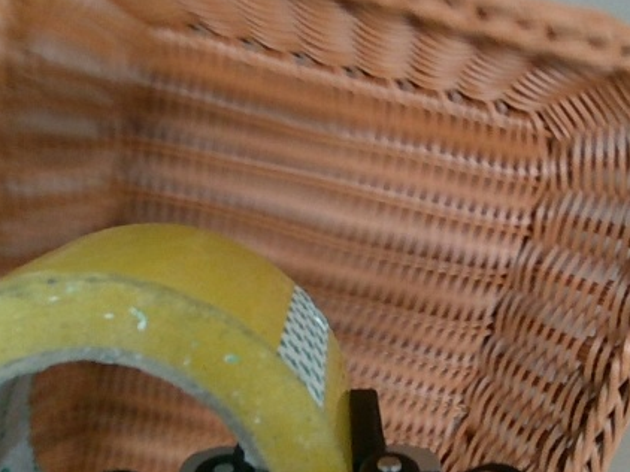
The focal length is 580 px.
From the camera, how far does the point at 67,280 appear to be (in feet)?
0.353

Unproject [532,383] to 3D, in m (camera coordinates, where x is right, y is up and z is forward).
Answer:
(0.085, -0.057, 0.222)

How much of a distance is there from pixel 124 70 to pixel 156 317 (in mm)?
145

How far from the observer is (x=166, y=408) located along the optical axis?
264 mm

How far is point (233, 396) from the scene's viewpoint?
0.112 meters

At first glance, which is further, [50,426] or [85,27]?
[50,426]

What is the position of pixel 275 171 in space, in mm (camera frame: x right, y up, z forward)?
(-15, 26, 232)

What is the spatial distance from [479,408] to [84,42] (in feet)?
0.694

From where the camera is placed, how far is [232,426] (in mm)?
115

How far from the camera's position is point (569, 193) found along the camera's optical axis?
8.42 inches

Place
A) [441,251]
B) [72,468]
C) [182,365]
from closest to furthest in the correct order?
[182,365]
[441,251]
[72,468]

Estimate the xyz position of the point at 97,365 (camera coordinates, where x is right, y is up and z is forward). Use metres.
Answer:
(-0.093, -0.056, 0.258)

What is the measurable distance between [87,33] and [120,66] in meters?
0.019

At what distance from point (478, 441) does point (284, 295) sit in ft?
0.517

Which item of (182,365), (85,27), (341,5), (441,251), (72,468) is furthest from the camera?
(72,468)

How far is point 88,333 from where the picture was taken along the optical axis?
0.358ft

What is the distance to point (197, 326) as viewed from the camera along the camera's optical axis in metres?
0.109

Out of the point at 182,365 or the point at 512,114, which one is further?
the point at 512,114

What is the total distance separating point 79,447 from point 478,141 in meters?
0.219

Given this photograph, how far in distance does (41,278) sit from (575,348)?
176 mm

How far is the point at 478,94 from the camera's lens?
21.4cm

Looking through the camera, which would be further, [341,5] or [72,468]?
[72,468]

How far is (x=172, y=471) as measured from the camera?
0.272 meters
